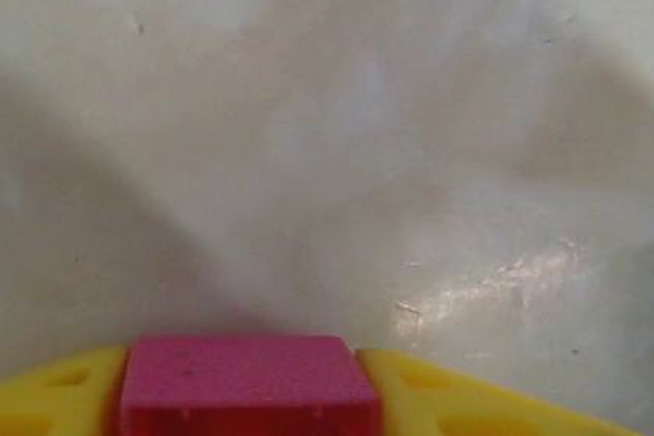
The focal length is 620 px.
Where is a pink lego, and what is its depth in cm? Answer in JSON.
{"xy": [250, 375], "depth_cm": 8.1}
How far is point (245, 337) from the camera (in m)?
0.09
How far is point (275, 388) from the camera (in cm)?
7.7
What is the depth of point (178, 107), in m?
0.09
